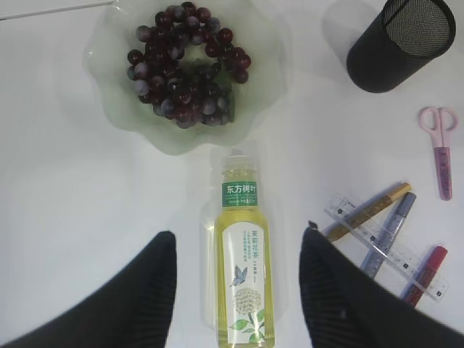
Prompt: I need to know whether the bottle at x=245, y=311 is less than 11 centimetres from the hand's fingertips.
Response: No

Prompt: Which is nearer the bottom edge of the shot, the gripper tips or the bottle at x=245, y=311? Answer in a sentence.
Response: The bottle at x=245, y=311 is nearer the bottom of the shot than the gripper tips.

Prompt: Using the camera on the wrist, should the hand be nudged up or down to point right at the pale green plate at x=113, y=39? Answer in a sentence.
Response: To be aimed dead at the pale green plate, I should move in my camera view up.

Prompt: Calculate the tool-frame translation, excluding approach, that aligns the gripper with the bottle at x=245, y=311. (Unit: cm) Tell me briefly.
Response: Go 1.0 centimetres right and 19.7 centimetres down.

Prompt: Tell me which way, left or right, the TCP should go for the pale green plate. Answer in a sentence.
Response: The lateral correction needed for the pale green plate is to the left.

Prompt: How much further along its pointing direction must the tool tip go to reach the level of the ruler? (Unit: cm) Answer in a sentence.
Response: For the fingertips to be even with the ruler, the arm must advance 28.6 centimetres.

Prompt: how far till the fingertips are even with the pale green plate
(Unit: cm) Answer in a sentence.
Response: Looking down the gripper's axis, the fingertips are behind the pale green plate by 33.5 centimetres.

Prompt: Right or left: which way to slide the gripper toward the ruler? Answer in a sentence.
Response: With the gripper as reference, the ruler sits to the right.

